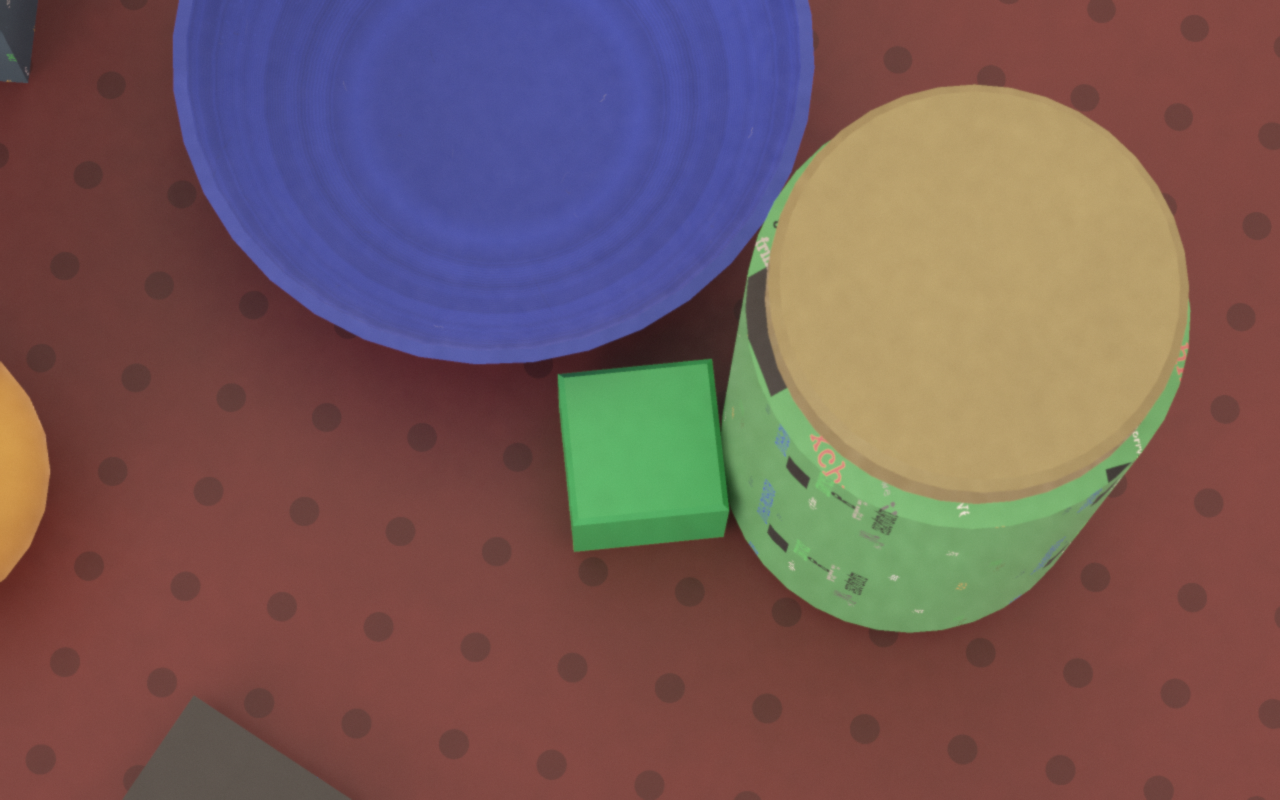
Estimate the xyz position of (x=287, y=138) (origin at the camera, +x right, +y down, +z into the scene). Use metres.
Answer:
(-0.081, -0.060, 0.769)

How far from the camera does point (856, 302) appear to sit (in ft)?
2.025

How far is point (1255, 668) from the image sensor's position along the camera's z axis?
75.7 cm

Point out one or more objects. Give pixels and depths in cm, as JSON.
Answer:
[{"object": "jar", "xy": [949, 354], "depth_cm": 61.5}]

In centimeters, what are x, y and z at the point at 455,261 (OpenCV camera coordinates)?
(-4.3, -3.2, 77.0)

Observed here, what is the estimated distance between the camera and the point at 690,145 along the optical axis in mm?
773

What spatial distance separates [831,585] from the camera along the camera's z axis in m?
0.721

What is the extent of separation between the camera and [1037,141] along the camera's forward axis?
0.625 meters

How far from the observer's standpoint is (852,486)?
24.76 inches

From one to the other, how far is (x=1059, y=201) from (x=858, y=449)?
6.1 cm

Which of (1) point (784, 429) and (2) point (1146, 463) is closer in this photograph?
(1) point (784, 429)

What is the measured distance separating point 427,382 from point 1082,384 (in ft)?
0.665

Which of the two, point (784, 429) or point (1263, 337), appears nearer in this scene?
point (784, 429)

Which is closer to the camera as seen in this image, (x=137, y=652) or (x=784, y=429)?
(x=784, y=429)

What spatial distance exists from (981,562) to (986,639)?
9.4 centimetres

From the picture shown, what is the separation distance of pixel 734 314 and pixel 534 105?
0.068m

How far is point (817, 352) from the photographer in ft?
2.017

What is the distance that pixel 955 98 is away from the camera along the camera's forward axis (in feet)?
2.055
